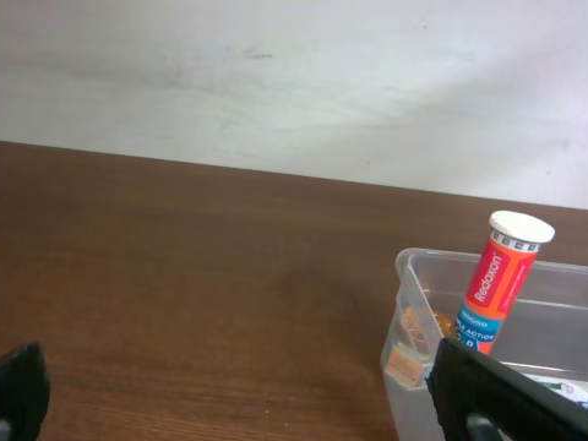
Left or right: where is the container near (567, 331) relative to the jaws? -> Easy: right.
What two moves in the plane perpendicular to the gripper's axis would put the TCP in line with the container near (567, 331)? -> Shift 254 millimeters right and 140 millimeters down.
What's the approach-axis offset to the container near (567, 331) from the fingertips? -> Roughly 168 millimeters ahead of the tips.
